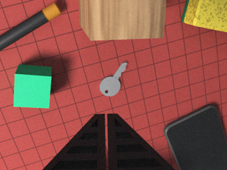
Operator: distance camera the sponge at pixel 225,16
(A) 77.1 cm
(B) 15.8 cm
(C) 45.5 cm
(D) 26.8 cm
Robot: D
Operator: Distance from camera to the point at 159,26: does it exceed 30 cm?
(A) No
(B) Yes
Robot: A
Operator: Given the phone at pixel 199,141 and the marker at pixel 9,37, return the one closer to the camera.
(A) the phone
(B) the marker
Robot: B
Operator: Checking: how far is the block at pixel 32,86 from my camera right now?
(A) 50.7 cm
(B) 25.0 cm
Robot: B
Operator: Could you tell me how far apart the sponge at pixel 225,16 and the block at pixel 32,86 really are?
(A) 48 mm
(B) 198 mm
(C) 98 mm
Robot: B
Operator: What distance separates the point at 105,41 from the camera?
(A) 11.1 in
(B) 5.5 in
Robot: A
